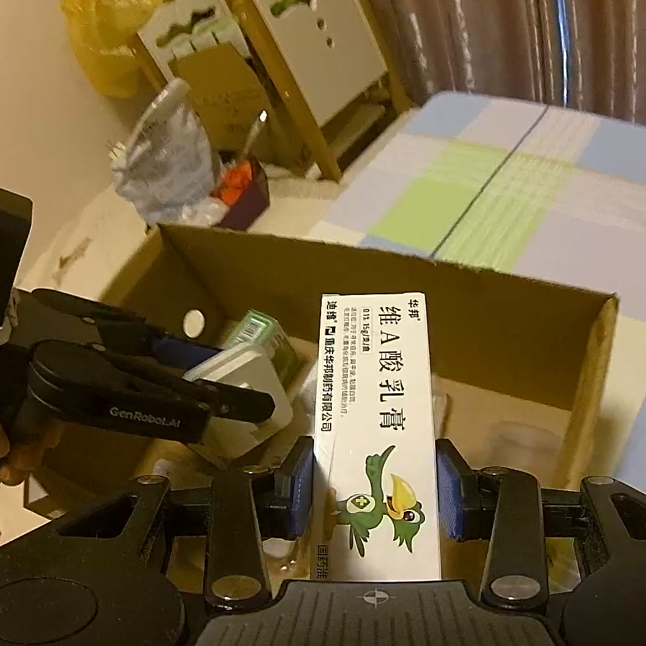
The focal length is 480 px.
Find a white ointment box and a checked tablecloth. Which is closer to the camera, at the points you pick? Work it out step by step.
White ointment box: pixel (380, 423), depth ≈ 13.2 cm
Checked tablecloth: pixel (504, 195), depth ≈ 43.8 cm
Compare the depths: 13.2 < 43.8
Closer to the camera: white ointment box
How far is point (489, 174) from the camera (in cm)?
46.0
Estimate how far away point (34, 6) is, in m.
0.852
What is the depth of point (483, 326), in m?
0.265
